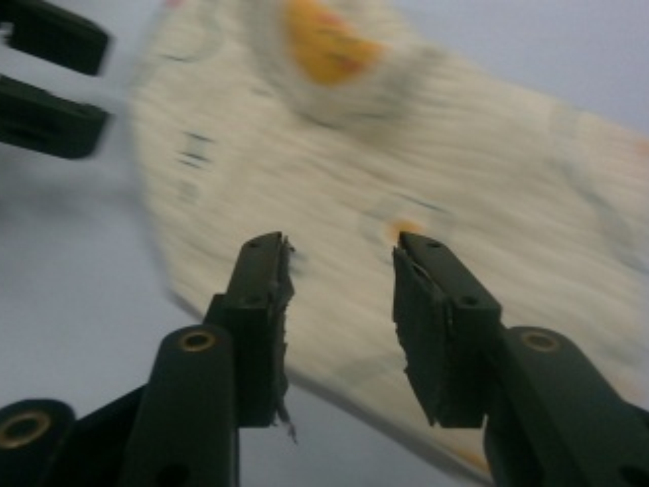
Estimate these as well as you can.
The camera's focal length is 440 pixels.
pixel of the cloth	(443,181)
